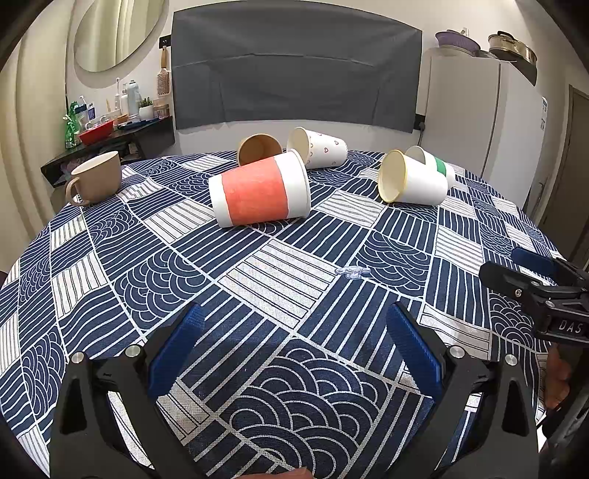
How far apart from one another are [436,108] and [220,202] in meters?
1.183

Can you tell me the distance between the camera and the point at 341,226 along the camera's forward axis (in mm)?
243

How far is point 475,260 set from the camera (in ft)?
0.669

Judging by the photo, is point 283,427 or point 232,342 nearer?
point 283,427

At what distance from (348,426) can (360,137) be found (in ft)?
3.639

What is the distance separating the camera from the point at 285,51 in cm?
70.6

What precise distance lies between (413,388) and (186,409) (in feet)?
0.444

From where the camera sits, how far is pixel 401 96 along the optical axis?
0.856 m

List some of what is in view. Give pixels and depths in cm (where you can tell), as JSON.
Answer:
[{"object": "cluttered shelf", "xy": [110, 129]}, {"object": "brown cup", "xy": [257, 149], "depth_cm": 33.5}, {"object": "green-banded cup", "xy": [436, 165]}, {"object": "yellow-rimmed white cup", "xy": [412, 180], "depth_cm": 25.3}, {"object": "table", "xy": [295, 272], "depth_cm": 18.6}, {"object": "small clear scrap", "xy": [351, 272]}]

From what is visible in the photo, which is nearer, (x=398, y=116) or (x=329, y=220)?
(x=329, y=220)

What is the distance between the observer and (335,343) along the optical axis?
135 mm

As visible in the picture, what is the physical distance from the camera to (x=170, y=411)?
0.087 metres

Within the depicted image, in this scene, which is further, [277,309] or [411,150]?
[411,150]

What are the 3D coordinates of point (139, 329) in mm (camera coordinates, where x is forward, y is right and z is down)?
(127, -112, 64)

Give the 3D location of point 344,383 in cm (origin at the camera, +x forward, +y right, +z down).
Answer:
(11.2, 3.0, 8.4)

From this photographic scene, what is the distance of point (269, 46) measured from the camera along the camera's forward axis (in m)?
0.685

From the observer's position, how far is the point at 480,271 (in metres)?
0.124

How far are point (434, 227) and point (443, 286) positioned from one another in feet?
0.341
